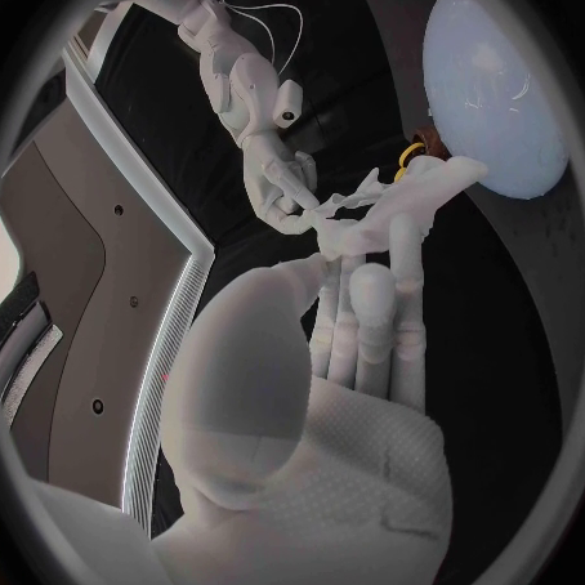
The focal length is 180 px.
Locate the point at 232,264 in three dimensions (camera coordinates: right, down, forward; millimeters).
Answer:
(-456, -171, 1279)

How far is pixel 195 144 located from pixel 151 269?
0.777 m

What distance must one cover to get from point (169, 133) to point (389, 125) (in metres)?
1.492

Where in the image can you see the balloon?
(503, 95)

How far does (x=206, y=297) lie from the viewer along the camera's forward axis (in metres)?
1.312

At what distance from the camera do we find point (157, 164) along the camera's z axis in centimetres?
102.6

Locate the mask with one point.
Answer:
(407, 199)

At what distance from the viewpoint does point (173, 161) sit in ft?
3.364

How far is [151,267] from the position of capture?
3.314 ft

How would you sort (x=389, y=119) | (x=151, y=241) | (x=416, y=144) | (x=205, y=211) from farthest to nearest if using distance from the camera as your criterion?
1. (x=205, y=211)
2. (x=151, y=241)
3. (x=389, y=119)
4. (x=416, y=144)

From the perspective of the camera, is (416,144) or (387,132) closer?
(416,144)

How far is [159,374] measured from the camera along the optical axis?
97.5 centimetres

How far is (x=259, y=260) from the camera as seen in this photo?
109.3cm

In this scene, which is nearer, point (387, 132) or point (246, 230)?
point (387, 132)

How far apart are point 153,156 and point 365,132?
156.4cm

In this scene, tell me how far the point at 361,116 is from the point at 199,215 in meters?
1.388

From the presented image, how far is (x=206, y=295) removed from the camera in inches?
52.27

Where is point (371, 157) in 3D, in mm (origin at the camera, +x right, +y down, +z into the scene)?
(488, -668, 899)

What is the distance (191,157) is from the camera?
40.18 inches
